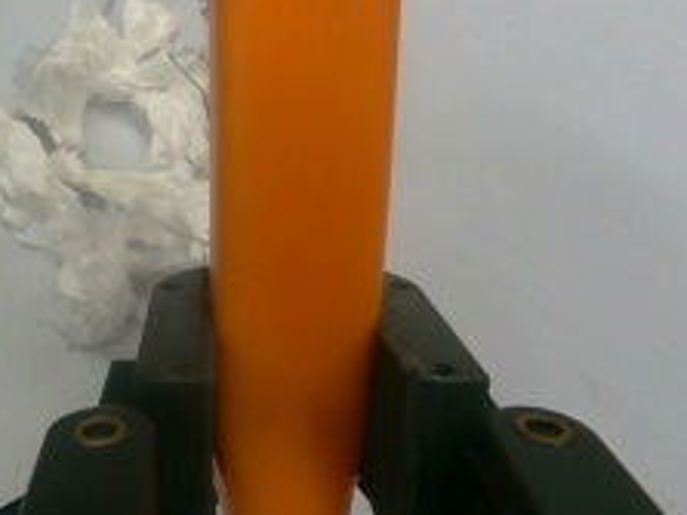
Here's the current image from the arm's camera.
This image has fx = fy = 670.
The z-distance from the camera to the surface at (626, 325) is 0.233 meters.
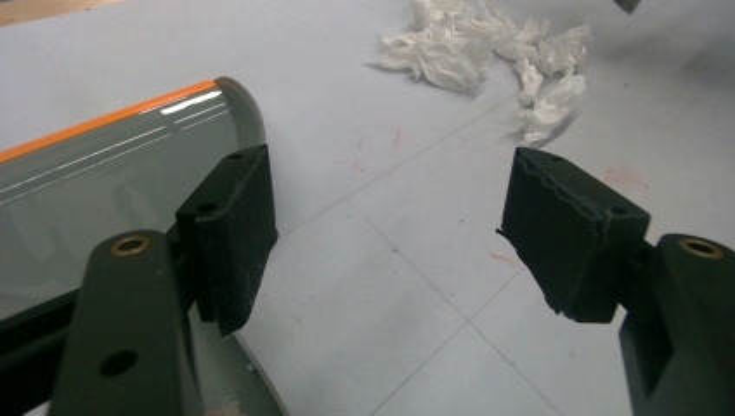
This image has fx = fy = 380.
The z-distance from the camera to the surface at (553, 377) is 0.164 meters.
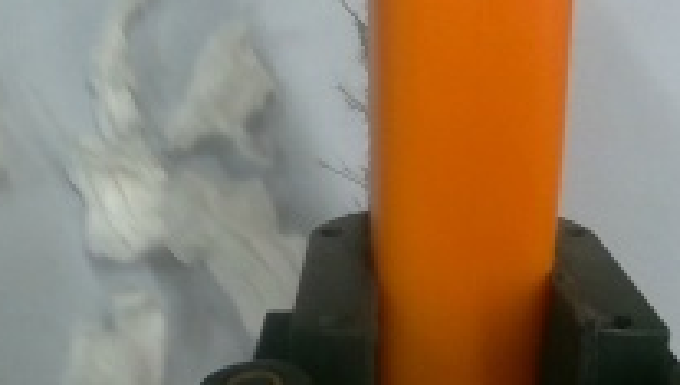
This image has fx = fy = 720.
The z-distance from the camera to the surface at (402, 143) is 0.083 meters.
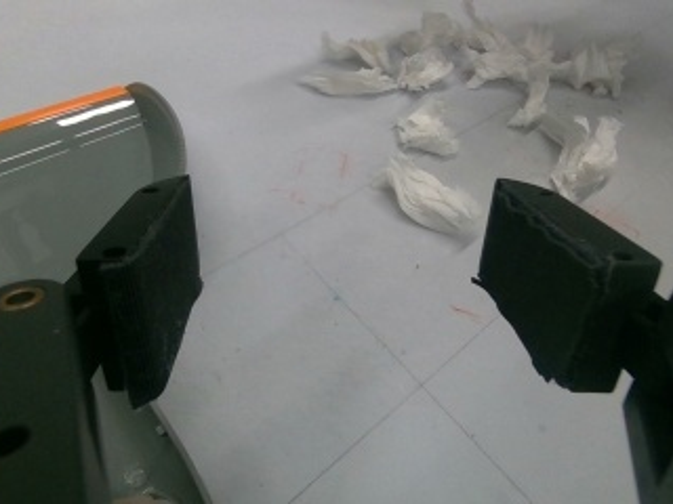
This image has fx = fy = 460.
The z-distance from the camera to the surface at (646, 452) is 0.071 meters.
